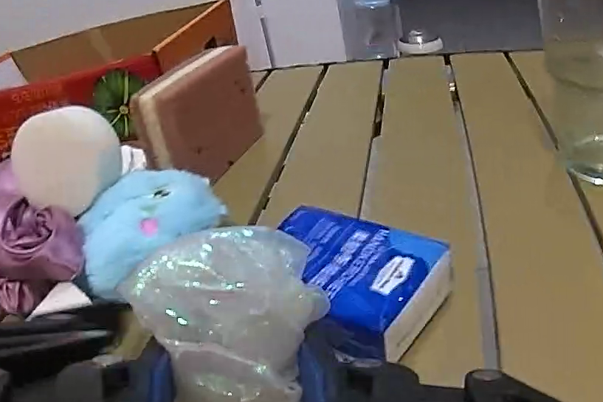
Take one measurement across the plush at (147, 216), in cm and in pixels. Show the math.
Actual size ≈ 7.1 cm
Opposite edges: (85, 264), (201, 177)
Apparent size = √((201 - 85)² + (264 - 177)²) = 145 px
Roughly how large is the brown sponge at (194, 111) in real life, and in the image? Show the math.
Actual size ≈ 7.6 cm
Opposite edges: (184, 62), (209, 178)
Apparent size = √((209 - 184)² + (178 - 62)²) = 119 px
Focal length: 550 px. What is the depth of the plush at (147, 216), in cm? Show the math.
Depth = focal length · actual size / apparent size = 550 · 7.1 / 145 = 26.9 cm
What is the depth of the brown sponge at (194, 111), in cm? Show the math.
Depth = focal length · actual size / apparent size = 550 · 7.6 / 119 = 35.1 cm
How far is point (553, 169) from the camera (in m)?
0.28
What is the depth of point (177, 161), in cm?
33.0
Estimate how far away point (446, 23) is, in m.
2.71
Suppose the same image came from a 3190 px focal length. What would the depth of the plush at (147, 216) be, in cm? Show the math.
Depth = focal length · actual size / apparent size = 3190 · 7.1 / 145 = 156.2 cm
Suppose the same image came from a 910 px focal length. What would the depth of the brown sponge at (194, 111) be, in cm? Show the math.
Depth = focal length · actual size / apparent size = 910 · 7.6 / 119 = 58.1 cm
